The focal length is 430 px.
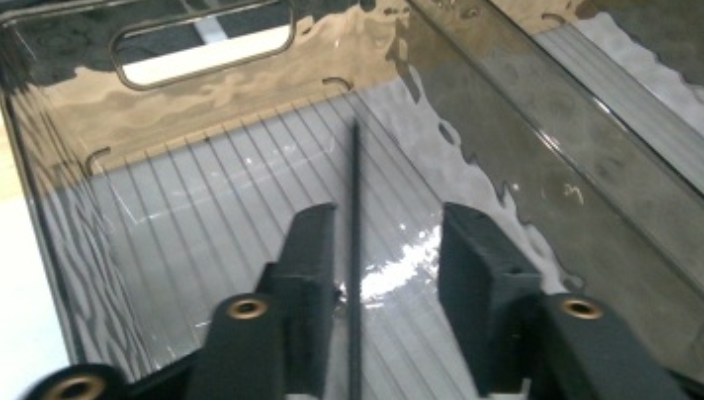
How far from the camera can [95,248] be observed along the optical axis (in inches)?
6.21

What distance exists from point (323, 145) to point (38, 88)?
0.410ft

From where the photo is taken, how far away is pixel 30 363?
0.528 ft

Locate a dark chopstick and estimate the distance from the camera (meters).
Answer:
(356, 272), 0.193 meters

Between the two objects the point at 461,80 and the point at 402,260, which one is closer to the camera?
the point at 461,80

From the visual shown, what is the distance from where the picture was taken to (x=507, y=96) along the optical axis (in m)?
0.162

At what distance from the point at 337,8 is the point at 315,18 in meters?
0.012

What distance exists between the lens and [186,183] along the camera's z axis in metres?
0.208

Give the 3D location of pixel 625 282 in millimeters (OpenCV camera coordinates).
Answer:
(92, 27, 142)

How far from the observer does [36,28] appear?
0.155 m

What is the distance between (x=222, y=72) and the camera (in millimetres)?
215

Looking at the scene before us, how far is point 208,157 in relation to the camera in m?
0.217

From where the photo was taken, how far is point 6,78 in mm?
141

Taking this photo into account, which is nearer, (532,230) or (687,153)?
(532,230)

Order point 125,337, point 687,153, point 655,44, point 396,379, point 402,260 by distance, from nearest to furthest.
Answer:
point 125,337 → point 396,379 → point 402,260 → point 687,153 → point 655,44

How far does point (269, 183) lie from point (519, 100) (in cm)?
12.2

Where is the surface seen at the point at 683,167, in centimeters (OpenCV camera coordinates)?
(19.7, -1.9, 25.4)

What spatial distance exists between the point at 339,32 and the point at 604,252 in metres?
0.163
